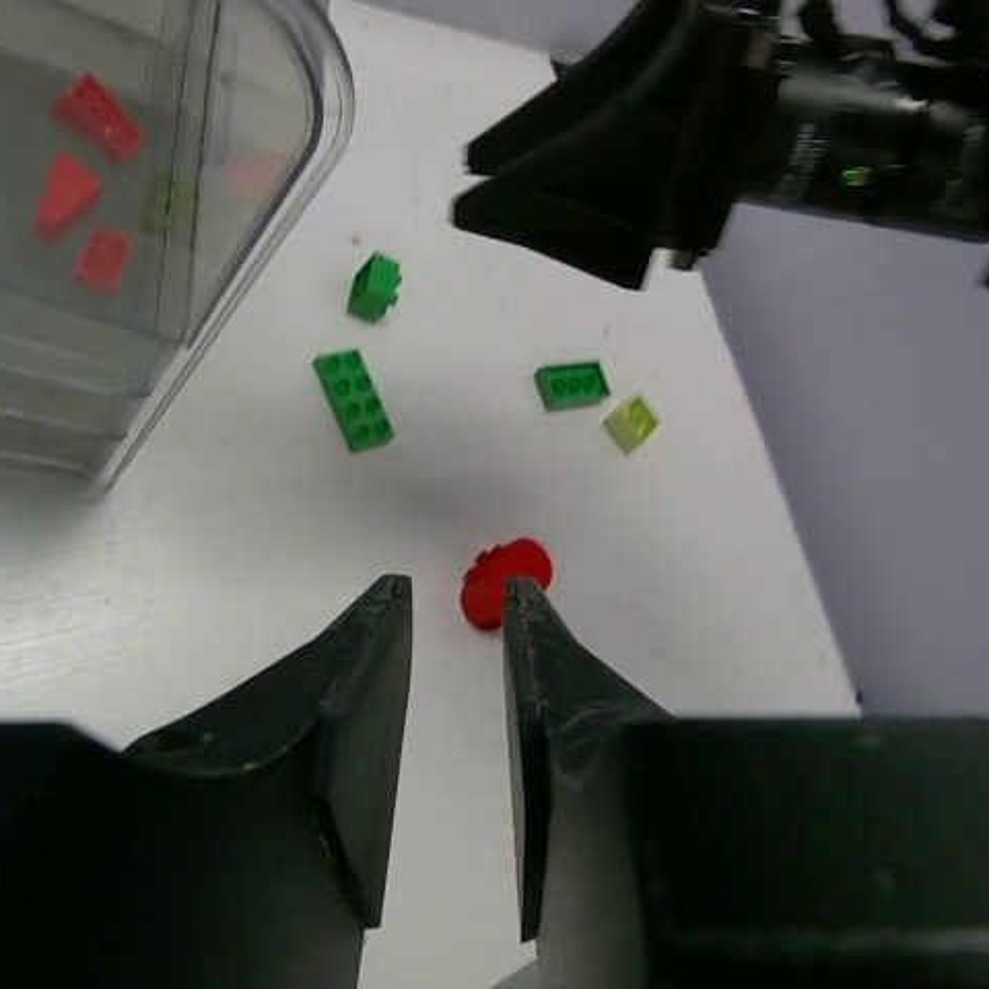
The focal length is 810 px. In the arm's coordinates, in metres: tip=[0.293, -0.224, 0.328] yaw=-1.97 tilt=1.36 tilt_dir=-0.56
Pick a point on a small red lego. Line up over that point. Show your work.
Small red lego: pixel (91, 112)
Going straight down, the gripper lands at: (89, 756)
Error right in the picture ≈ -0.074 m
Error up in the picture ≈ 0.297 m
Picture right, in the arm's axes = (cos(yaw), sin(yaw)) = (cos(-1.97), sin(-1.97)) = (-0.389, -0.921)
Picture up, in the arm's axes = (-sin(yaw), cos(yaw)) = (0.921, -0.389)
Move = error right × picture right + error up × picture up = -0.074 × (-0.389, -0.921) + 0.297 × (0.921, -0.389) = (0.302, -0.047) m
New position = tip + move = (0.293, -0.224) + (0.302, -0.047) = (0.595, -0.271) m
Length of the move = √(0.302² + (-0.047)²) = 0.306 m
Lined up before moving (within 0.02 m)? 0.306 ≥ 0.02, so no
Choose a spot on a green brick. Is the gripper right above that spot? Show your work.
Green brick: pixel (343, 371)
Going straight down, the gripper lands at: (89, 756)
Error right in the picture ≈ 0.101 m
Error up in the picture ≈ 0.242 m
Picture right, in the arm's axes = (cos(yaw), sin(yaw)) = (cos(-1.97), sin(-1.97)) = (-0.389, -0.921)
Picture up, in the arm's axes = (-sin(yaw), cos(yaw)) = (0.921, -0.389)
Move = error right × picture right + error up × picture up = 0.101 × (-0.389, -0.921) + 0.242 × (0.921, -0.389) = (0.184, -0.187) m
New position = tip + move = (0.293, -0.224) + (0.184, -0.187) = (0.477, -0.411) m
Length of the move = √(0.184² + (-0.187)²) = 0.262 m
Lined up (within 0.02 m)? 0.262 ≥ 0.02, so no
